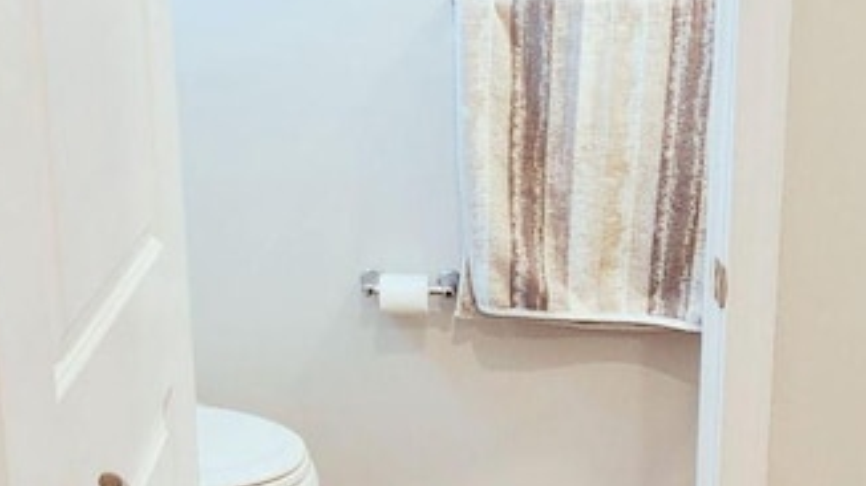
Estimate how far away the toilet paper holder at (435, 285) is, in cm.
219.1
